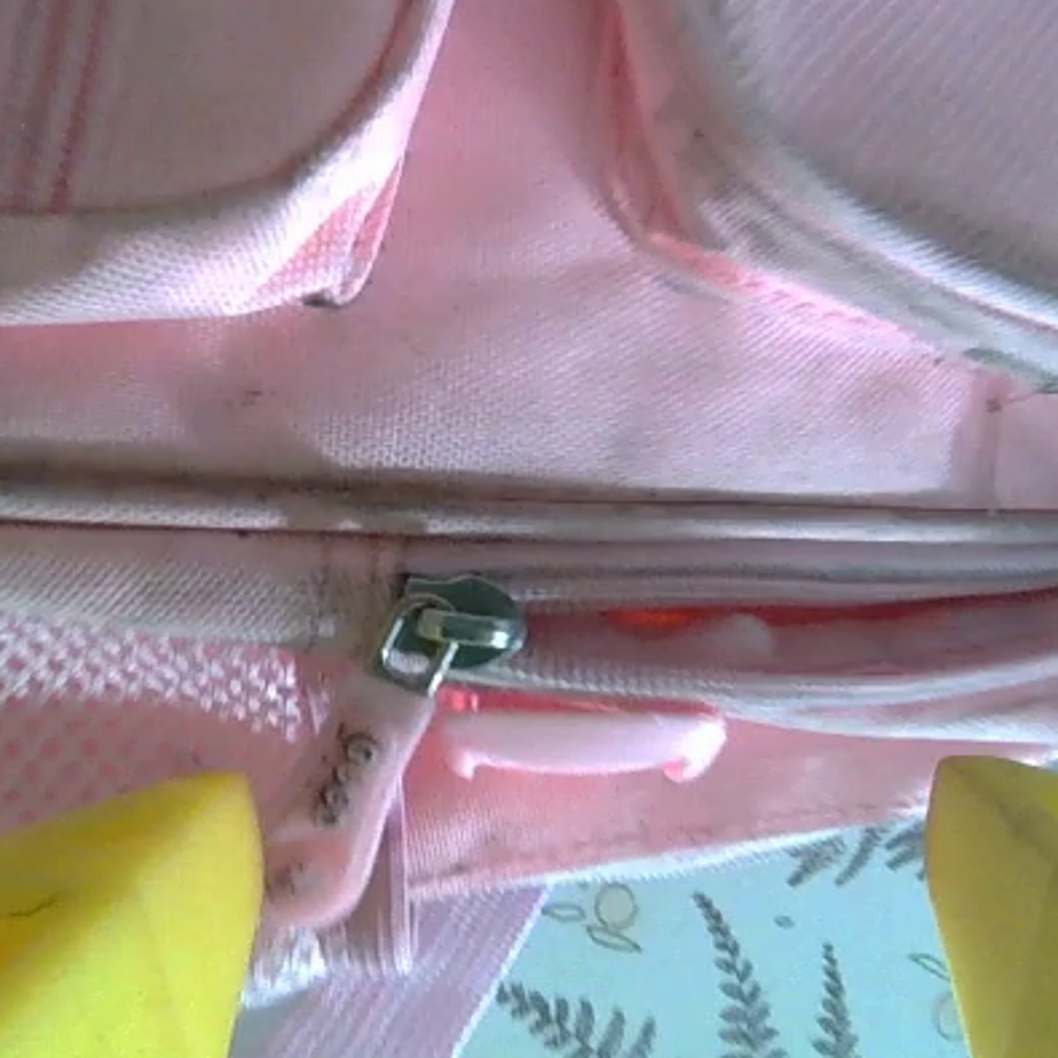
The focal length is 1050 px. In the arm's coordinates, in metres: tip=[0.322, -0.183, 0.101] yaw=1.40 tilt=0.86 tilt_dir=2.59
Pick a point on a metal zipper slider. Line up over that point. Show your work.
Metal zipper slider: pixel (445, 628)
Going straight down, the gripper lands at: (452, 811)
Gap right in the picture ≈ -0.010 m
Gap up in the picture ≈ 0.019 m
Picture right, in the arm's axes = (cos(yaw), sin(yaw)) = (cos(1.40), sin(1.40)) = (0.170, 0.985)
Picture up, in the arm's axes = (-sin(yaw), cos(yaw)) = (-0.985, 0.170)
Move = gap right * picture right + gap up * picture up = -0.010 * (0.170, 0.985) + 0.019 * (-0.985, 0.170) = (-0.020, -0.007) m
Goal = tip + move = (0.322, -0.183) + (-0.020, -0.007) = (0.302, -0.190) m
Distance to move = sqrt((-0.020)^2 + (-0.007)^2) = 0.021 m
Lined up before the move (within 0.02 m)? 0.021 >= 0.02, so no
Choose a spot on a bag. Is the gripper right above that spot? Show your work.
Bag: pixel (834, 87)
Going straight down, the gripper lands at: (452, 811)
Gap right in the picture ≈ 0.021 m
Gap up in the picture ≈ 0.072 m
Picture right, in the arm's axes = (cos(yaw), sin(yaw)) = (cos(1.40), sin(1.40)) = (0.170, 0.985)
Picture up, in the arm's axes = (-sin(yaw), cos(yaw)) = (-0.985, 0.170)
Move = gap right * picture right + gap up * picture up = 0.021 * (0.170, 0.985) + 0.072 * (-0.985, 0.170) = (-0.067, 0.033) m
Goal = tip + move = (0.322, -0.183) + (-0.067, 0.033) = (0.255, -0.150) m
Distance to move = sqrt((-0.067)^2 + 0.033^2) = 0.075 m
Lined up (within 0.02 m)? 0.075 >= 0.02, so no
